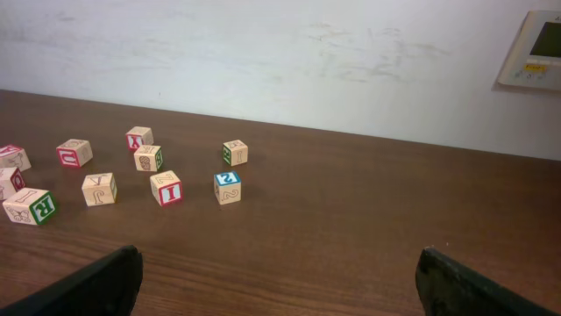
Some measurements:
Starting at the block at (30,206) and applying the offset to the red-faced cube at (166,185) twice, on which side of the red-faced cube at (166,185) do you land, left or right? right
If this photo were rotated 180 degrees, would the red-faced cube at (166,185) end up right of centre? yes
